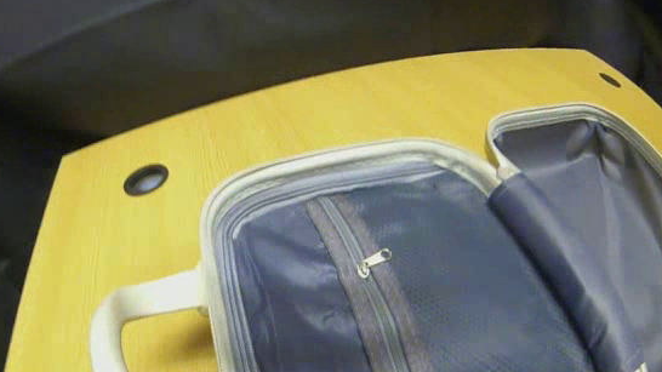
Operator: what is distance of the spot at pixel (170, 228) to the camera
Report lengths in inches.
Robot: 11.6 inches
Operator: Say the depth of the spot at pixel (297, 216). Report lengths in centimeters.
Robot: 22.5 centimeters
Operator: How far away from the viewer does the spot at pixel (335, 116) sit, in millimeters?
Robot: 422 millimeters
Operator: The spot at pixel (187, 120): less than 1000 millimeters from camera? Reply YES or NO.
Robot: YES
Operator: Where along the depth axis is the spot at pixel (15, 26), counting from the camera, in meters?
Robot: 0.303 meters
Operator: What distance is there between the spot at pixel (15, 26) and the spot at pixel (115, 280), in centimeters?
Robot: 36.4 centimeters
